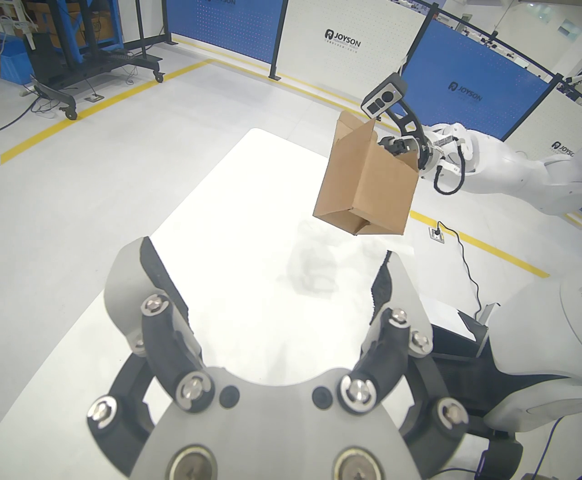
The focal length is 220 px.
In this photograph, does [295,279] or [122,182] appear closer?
[295,279]

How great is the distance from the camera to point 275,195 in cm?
57.7

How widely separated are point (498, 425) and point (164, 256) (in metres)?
1.010

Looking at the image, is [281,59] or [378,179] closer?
[378,179]

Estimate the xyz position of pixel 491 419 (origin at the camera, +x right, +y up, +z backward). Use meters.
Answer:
(0.618, -0.507, -0.553)

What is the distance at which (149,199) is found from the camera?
3.971ft

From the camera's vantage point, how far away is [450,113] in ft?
7.989

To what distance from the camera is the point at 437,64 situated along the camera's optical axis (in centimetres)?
214.1

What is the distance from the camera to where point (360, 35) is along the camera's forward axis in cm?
218.2

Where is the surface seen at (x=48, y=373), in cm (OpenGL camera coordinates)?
(-30.6, -17.2, -25.9)

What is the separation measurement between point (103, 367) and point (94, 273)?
850mm

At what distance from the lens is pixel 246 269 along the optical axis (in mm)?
432

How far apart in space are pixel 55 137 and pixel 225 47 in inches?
94.99

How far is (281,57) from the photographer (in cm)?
259.4

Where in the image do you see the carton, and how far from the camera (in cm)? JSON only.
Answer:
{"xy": [368, 181], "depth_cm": 22.2}

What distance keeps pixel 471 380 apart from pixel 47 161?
7.498ft

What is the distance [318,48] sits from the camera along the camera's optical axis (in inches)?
94.34

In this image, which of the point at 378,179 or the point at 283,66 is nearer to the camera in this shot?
the point at 378,179

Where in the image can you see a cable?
(467, 267)
